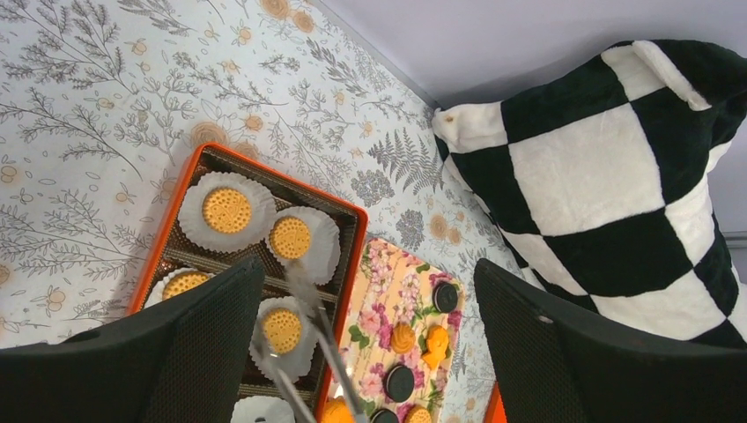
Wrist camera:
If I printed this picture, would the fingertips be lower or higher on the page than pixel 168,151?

lower

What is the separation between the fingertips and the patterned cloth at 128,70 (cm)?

approximately 36.0 centimetres

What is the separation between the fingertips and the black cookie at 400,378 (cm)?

approximately 41.0 centimetres

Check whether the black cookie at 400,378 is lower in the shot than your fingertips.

yes

